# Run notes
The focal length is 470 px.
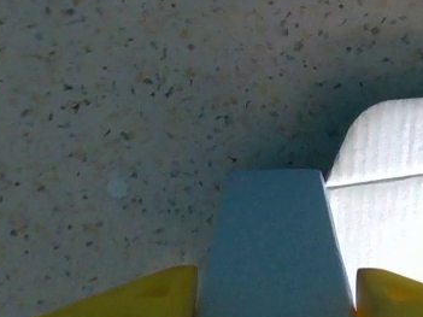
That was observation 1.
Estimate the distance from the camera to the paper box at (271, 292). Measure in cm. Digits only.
8.9
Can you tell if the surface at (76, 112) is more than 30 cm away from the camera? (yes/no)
No
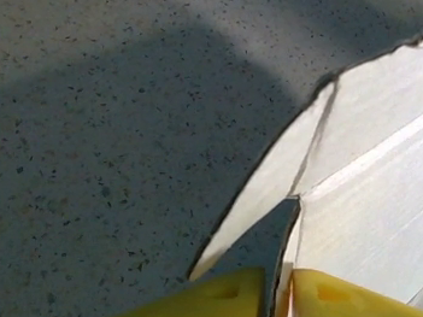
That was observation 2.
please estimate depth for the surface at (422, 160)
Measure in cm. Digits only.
11.8
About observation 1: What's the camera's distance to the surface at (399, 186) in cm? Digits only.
15.4
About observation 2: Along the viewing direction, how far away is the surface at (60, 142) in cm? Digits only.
23.9
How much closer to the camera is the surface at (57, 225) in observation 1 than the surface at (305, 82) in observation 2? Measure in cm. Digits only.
11.8
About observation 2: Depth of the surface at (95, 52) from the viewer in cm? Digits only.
26.8
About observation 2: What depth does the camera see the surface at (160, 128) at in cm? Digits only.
25.6
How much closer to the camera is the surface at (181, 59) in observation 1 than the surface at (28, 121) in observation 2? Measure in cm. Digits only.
7.6
